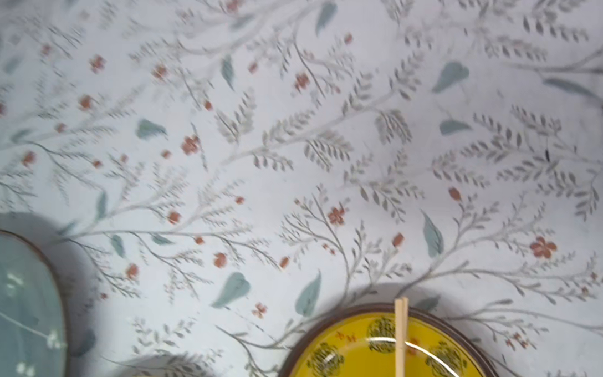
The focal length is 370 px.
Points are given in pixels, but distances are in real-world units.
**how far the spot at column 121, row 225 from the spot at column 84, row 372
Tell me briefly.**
Roughly 11.4 cm.

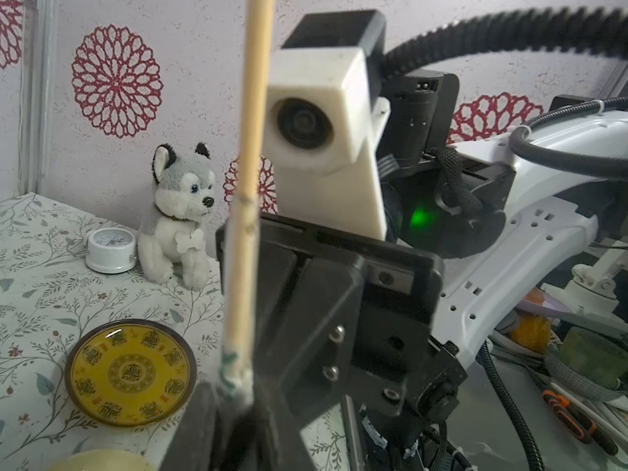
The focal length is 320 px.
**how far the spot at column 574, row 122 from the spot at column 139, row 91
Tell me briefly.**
Roughly 66.8 cm.

